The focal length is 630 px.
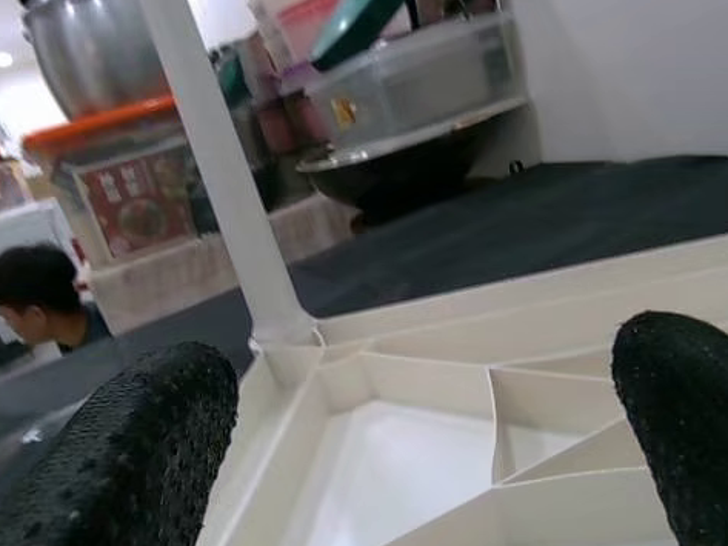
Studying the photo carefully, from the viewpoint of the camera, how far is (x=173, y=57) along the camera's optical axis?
440 mm

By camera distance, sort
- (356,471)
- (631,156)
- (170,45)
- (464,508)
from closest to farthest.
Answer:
1. (464,508)
2. (356,471)
3. (170,45)
4. (631,156)

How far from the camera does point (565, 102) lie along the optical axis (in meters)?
0.928

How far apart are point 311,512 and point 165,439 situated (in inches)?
9.46

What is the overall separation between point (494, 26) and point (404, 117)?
0.649 feet

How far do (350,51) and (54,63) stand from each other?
1.946 ft

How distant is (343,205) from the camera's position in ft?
3.771

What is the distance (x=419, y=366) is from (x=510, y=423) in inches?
2.89

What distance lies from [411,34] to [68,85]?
66.7 centimetres

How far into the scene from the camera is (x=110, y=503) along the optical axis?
0.204ft

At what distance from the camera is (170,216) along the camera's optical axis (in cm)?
120.5

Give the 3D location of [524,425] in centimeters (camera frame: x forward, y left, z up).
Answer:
(30.9, -8.0, -7.6)

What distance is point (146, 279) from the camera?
1.180 meters

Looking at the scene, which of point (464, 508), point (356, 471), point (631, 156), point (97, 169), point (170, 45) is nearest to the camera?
point (464, 508)

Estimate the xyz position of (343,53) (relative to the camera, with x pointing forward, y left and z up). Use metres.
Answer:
(0.975, 0.029, 0.334)

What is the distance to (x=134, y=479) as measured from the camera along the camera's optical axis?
0.067m

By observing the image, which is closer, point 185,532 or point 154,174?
point 185,532

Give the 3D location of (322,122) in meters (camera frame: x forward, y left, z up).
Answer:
(1.144, 0.073, 0.269)

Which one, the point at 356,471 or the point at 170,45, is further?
the point at 170,45

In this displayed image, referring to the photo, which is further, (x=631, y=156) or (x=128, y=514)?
(x=631, y=156)

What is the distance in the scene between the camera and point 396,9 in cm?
93.2

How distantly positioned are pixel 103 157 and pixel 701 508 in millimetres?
1215

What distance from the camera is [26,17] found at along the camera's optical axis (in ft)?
3.896
